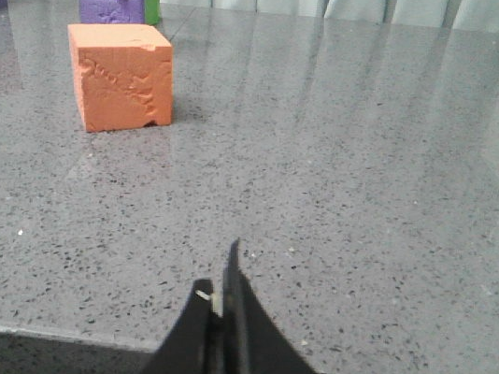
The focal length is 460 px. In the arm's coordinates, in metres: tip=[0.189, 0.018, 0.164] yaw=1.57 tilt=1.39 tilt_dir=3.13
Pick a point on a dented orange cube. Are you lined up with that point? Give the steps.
Dented orange cube: pixel (121, 77)
Where the gripper would land if lowered straight down: below the image
Error right in the image ≈ -0.065 m
Error up in the image ≈ 0.224 m
Image right, in the arm's axes = (cos(yaw), sin(yaw)) = (cos(1.57), sin(1.57)) = (0.001, 1.000)
Image up, in the arm's axes = (-sin(yaw), cos(yaw)) = (-1.000, 0.001)
Move = error right · image right + error up · image up = -0.065 · (0.001, 1.000) + 0.224 · (-1.000, 0.001) = (-0.224, -0.065) m
Goal = tip + move = (0.189, 0.018) + (-0.224, -0.065) = (-0.035, -0.047) m
Length of the move = √((-0.224)² + (-0.065)²) = 0.233 m
Lined up (within 0.02 m)? 0.233 ≥ 0.02, so no
